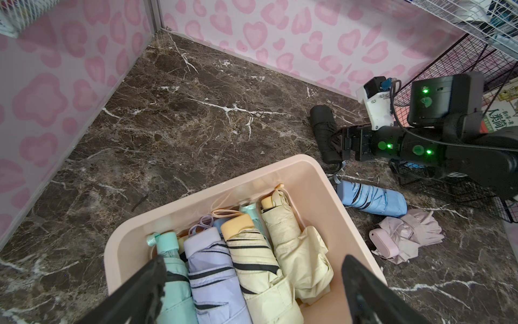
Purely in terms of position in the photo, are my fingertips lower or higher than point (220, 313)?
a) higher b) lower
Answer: a) higher
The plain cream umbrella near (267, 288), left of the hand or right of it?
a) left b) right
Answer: b) right
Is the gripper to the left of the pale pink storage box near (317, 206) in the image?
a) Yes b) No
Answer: a) Yes
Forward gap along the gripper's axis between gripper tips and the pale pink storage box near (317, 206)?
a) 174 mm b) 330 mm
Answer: a) 174 mm
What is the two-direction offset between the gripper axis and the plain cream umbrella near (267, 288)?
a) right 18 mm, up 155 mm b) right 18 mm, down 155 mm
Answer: b) right 18 mm, down 155 mm
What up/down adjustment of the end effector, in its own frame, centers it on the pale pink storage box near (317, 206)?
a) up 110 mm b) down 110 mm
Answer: b) down 110 mm
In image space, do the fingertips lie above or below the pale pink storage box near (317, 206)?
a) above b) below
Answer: b) below
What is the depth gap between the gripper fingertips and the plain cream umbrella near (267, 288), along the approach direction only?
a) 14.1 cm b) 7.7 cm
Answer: b) 7.7 cm
